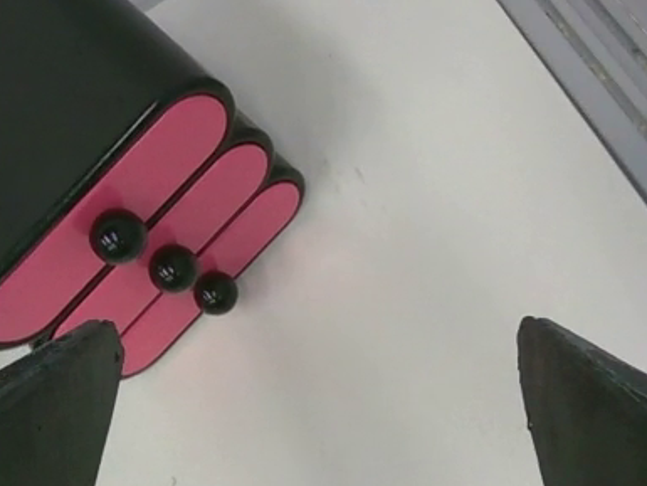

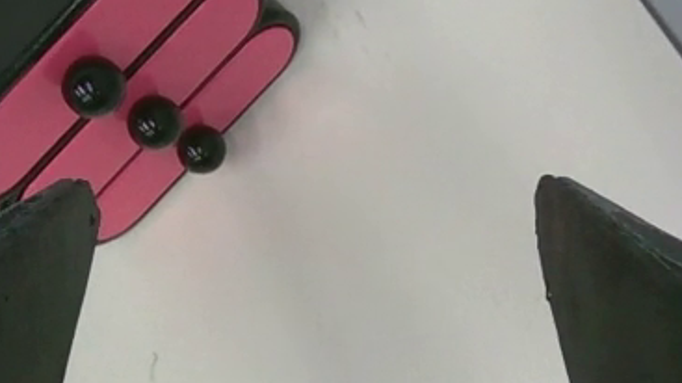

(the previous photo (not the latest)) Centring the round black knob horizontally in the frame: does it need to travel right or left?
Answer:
Right.
